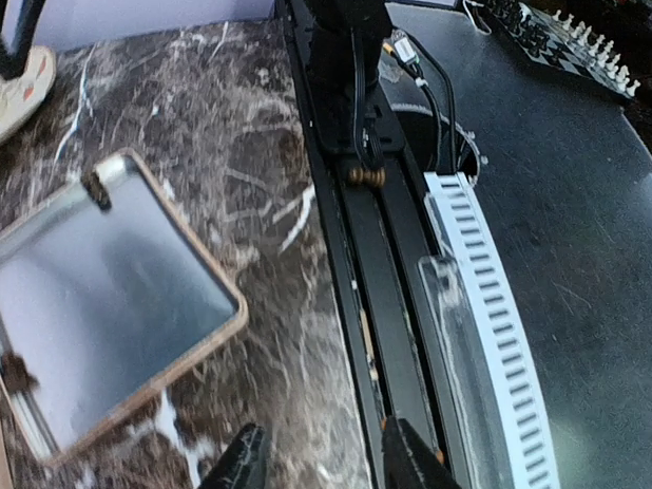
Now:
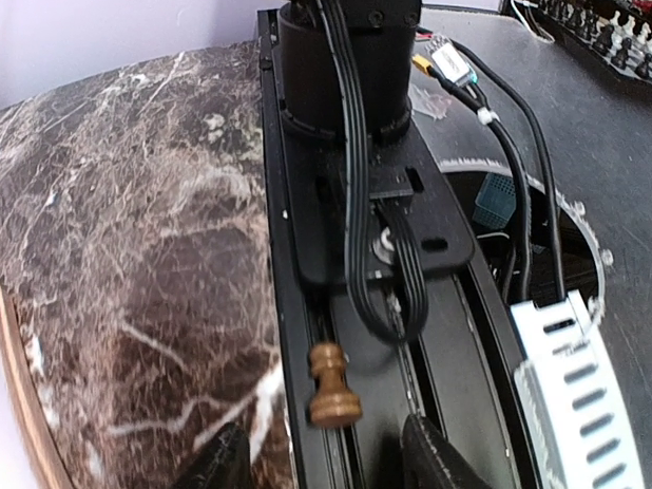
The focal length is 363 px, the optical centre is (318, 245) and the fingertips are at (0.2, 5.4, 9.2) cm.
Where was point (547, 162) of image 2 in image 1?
[452, 108]
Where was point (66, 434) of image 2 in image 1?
[195, 226]
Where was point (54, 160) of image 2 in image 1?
[147, 87]
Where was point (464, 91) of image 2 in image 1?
[410, 67]
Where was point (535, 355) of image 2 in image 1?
[434, 193]
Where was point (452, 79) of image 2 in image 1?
[404, 60]
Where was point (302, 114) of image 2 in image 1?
[321, 74]
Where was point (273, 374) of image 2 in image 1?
[310, 189]
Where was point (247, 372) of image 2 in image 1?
[298, 188]
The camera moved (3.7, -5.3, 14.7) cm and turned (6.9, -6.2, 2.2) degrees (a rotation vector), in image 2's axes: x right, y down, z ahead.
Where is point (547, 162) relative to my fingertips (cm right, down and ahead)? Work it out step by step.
In image 1: (452, 108)
Lens distortion: too large to triangulate
Depth ≈ 16.1 cm
Right of the camera ≈ 12.0 cm
Down from the camera ≈ -4.4 cm
From the fingertips = (right, down, depth) − fingertips = (12.0, -4.4, 16.1) − (0.2, 5.4, 9.2) = (11.8, -9.8, 6.9) cm
Between the fingers? no
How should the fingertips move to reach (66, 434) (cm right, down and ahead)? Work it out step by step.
In image 1: (195, 226)
Lens distortion: too large to triangulate
Depth ≈ 10.1 cm
Right of the camera ≈ -9.5 cm
Down from the camera ≈ 7.1 cm
From the fingertips = (right, down, depth) − fingertips = (-9.5, 7.1, 10.1) − (0.2, 5.4, 9.2) = (-9.7, 1.7, 0.9) cm
Between the fingers? no
